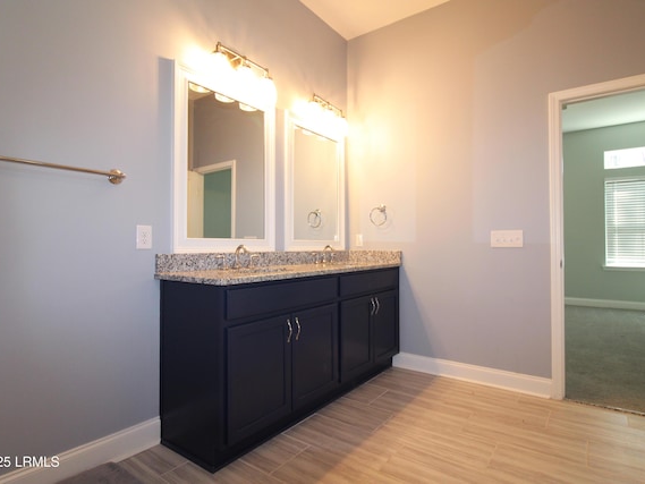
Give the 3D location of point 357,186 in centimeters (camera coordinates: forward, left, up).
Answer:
(323, -32, 51)

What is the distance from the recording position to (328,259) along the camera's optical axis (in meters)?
3.00

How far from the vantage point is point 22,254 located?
56.5 inches

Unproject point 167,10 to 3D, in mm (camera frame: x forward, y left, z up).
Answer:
(1913, 826, 1233)

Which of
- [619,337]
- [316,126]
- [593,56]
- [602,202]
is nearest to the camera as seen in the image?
[593,56]

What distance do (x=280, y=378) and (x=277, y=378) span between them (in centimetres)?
3

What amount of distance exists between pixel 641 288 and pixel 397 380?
505 centimetres

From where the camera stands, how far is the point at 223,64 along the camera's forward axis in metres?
2.17

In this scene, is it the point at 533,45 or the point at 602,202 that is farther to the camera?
the point at 602,202

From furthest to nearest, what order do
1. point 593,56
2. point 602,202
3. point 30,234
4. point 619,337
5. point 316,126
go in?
point 602,202, point 619,337, point 316,126, point 593,56, point 30,234

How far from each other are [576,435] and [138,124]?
110 inches

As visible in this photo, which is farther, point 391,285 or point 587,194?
point 587,194

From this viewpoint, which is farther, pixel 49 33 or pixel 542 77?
pixel 542 77

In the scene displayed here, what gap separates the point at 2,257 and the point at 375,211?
8.03 feet

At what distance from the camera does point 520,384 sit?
7.96 ft

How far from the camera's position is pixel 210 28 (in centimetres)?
212

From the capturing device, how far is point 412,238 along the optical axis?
292cm

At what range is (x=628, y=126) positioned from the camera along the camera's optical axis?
209 inches

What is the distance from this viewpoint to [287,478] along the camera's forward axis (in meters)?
1.54

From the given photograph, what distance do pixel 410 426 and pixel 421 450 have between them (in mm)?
225

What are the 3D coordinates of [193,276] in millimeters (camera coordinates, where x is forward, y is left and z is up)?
(1690, 608, -160)

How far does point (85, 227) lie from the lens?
1.61 m

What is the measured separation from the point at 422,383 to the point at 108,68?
2.71 meters
